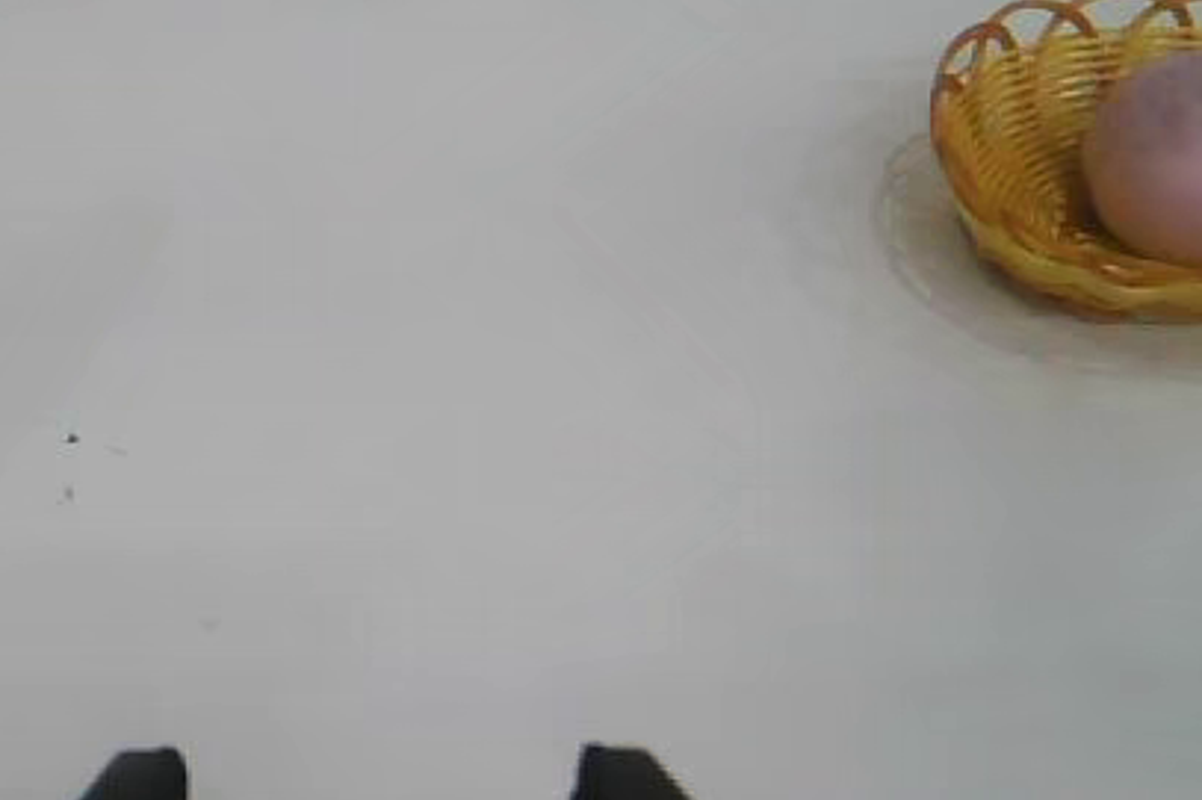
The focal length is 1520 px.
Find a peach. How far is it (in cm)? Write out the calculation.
Location: (1197, 149)
Edges: (1194, 51), (1194, 264)
Size in the image = 264 − 51 = 213 px
Physical size ≈ 5.8 cm
Distance = focal length × physical size ÷ size in the image = 1520 × 5.8 ÷ 213 = 41.4 cm
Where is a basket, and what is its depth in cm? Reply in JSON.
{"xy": [1011, 196], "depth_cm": 44.5}
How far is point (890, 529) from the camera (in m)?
0.40
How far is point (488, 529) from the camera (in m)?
0.40
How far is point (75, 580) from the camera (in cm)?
39.1
